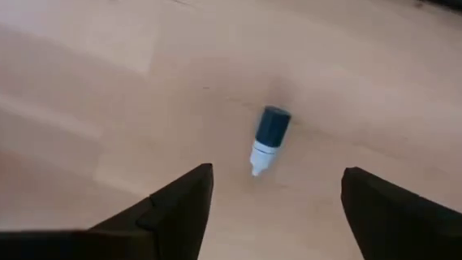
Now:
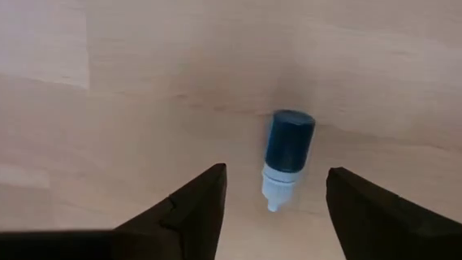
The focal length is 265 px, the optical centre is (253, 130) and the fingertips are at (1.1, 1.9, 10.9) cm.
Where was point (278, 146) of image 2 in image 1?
[265, 127]
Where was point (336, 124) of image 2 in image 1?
[306, 121]
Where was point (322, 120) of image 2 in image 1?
[297, 118]
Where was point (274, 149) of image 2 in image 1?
[262, 130]
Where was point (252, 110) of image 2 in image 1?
[250, 104]
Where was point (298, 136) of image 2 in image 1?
[278, 123]
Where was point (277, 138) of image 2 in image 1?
[265, 122]
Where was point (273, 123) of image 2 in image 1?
[263, 113]
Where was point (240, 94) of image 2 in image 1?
[244, 92]
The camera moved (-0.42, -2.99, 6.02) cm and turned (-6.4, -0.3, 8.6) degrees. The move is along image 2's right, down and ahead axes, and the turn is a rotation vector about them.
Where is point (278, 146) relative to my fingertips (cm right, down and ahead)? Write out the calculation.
Same point in image 1: (265, 127)
Lens distortion: small
With the camera's turn undone = (265, 127) rotated by (6.4, 0.3, -8.6) degrees = (264, 95)
Parallax in y = 95 − 146 = -51 px
Pixels from centre = 95 − 130 = -35 px
Depth = (focal length × move down − pixels from centre × move ahead) ÷ parallax = (265 × (-2.99) − (-35) × 6.02) ÷ (-51) = (-792.35 − (-210.7)) ÷ (-51) = -581.65 ÷ (-51) = 11.4 cm
Right of the camera = (x − centre x) × depth ÷ focal length = (278 − 253) × 11.4 ÷ 265 = 1.1 cm
Down from the camera = (y − centre y) × depth ÷ focal length = (146 − 130) × 11.4 ÷ 265 = 0.7 cm
From the fingertips = (right, down, depth) − fingertips = (1.1, 0.7, 11.4) − (1.1, 1.9, 10.9) = (0.0, -1.2, 0.5) cm
Is that point where the fingertips would close? maybe
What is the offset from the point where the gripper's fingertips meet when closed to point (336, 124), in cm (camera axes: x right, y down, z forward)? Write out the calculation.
Same point in image 1: (306, 121)
Lens distortion: small
With the camera's turn undone = (306, 121) rotated by (6.4, 0.3, -8.6) degrees = (304, 83)
Parallax in y = 83 − 124 = -41 px
Pixels from centre = 83 − 130 = -47 px
Depth = (focal length × move down − pixels from centre × move ahead) ÷ parallax = (265 × (-2.99) − (-47) × 6.02) ÷ (-41) = (-792.35 − (-282.94)) ÷ (-41) = -509.41 ÷ (-41) = 12.4 cm
Right of the camera = (x − centre x) × depth ÷ focal length = (336 − 253) × 12.4 ÷ 265 = 3.9 cm
Down from the camera = (y − centre y) × depth ÷ focal length = (124 − 130) × 12.4 ÷ 265 = -0.3 cm
From the fingertips = (right, down, depth) − fingertips = (3.9, -0.3, 12.4) − (1.1, 1.9, 10.9) = (2.8, -2.2, 1.5) cm
Is that point where the fingertips would close? no
